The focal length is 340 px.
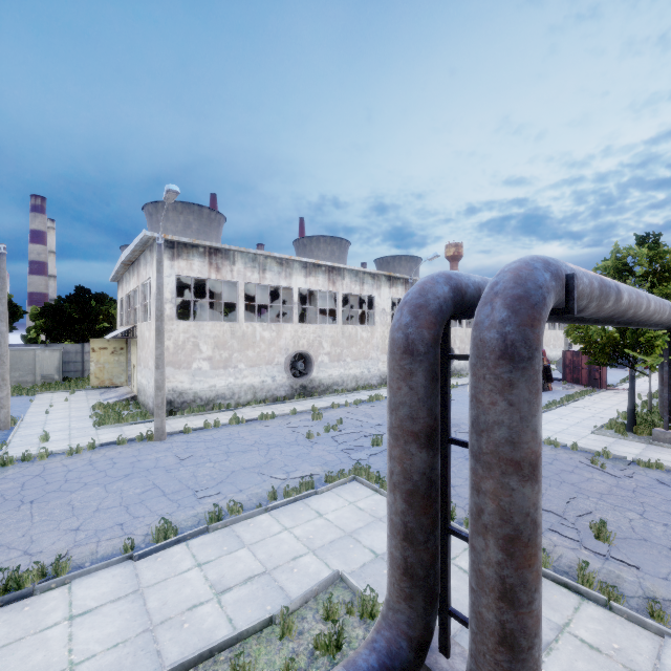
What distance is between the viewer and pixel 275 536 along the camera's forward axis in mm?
7637

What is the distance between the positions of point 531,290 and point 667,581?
7479 millimetres

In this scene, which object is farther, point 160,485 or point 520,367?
point 160,485

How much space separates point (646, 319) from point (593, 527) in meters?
5.17

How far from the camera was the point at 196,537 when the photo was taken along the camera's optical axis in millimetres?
7598

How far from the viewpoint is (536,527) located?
277cm

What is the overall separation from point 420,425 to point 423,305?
1.28 meters

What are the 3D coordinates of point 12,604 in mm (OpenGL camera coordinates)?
(-5494, -4568, -5699)

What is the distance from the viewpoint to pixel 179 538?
290 inches

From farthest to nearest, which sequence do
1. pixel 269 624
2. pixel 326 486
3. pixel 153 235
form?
pixel 153 235
pixel 326 486
pixel 269 624

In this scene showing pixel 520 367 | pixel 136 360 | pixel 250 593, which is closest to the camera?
pixel 520 367

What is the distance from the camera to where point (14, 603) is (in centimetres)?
572

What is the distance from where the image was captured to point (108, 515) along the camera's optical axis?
8.52 m

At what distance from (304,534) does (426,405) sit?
590 centimetres

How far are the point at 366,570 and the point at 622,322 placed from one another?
8817 mm

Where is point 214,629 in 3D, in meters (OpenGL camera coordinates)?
(-1.88, -4.57, -5.21)

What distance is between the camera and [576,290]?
3111 mm

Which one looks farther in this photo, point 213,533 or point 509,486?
point 213,533

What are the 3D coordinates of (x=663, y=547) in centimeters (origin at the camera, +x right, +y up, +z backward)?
(705, -457, -722)

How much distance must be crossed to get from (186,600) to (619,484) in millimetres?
12104

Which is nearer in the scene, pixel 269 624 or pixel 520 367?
pixel 520 367

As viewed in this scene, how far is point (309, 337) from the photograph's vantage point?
81.2 feet

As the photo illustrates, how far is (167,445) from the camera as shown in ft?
45.9
